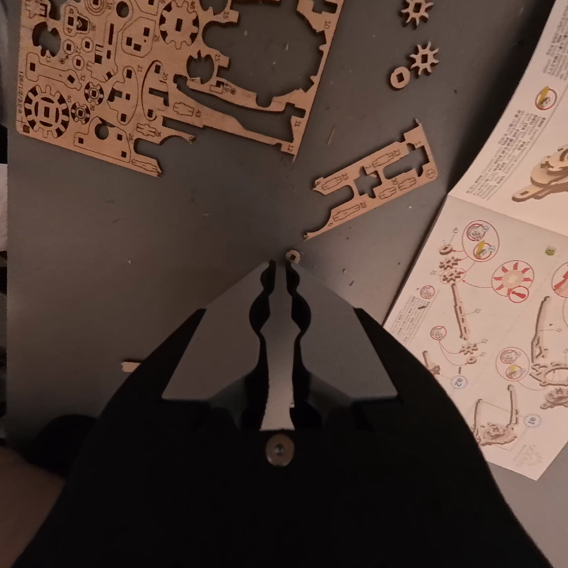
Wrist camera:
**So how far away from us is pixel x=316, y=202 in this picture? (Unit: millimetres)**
148 mm

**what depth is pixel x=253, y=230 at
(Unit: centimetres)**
15.6 cm

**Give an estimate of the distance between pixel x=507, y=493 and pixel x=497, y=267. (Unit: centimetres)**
16.9 cm

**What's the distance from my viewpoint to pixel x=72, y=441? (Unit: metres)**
0.189 m

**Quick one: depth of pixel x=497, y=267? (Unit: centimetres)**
14.3 cm

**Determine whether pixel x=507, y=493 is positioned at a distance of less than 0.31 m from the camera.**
yes

